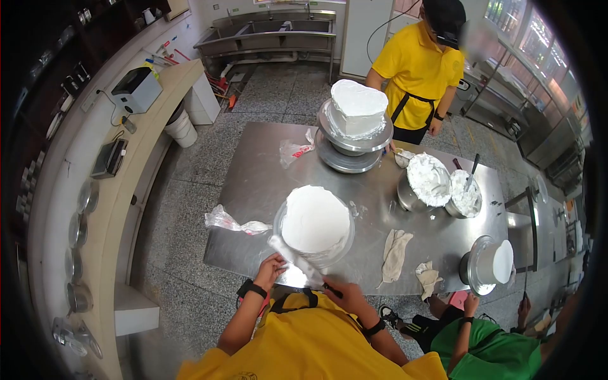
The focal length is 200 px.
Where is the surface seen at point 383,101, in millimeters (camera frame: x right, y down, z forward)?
(281, -301, 570)

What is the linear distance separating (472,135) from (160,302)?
4.078 m

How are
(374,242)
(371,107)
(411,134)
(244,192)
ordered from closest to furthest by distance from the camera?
(371,107)
(374,242)
(244,192)
(411,134)

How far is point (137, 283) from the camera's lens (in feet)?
4.098

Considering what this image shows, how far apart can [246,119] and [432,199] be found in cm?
196.0

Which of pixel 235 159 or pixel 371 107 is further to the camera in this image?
pixel 235 159

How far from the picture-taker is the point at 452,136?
71.82 inches

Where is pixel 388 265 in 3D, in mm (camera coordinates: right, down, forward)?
(362, 311, 703)

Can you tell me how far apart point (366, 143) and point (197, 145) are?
189.4cm

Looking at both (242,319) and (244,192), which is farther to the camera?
(244,192)

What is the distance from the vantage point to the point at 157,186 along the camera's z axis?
5.460 ft

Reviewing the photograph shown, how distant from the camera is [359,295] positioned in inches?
17.71

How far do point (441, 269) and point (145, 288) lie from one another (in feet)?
7.639

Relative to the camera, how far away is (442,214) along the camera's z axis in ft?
2.651

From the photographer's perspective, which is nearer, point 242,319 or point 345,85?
point 242,319

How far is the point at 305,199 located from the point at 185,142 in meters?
1.808

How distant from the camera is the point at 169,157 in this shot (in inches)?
71.44

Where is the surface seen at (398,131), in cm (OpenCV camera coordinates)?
(60.6, -35.9, 106.0)

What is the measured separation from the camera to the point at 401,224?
800mm

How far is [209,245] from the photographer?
31.00 inches

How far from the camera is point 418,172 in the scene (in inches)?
27.03

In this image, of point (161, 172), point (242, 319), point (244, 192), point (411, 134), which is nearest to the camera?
point (242, 319)

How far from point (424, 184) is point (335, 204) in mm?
491
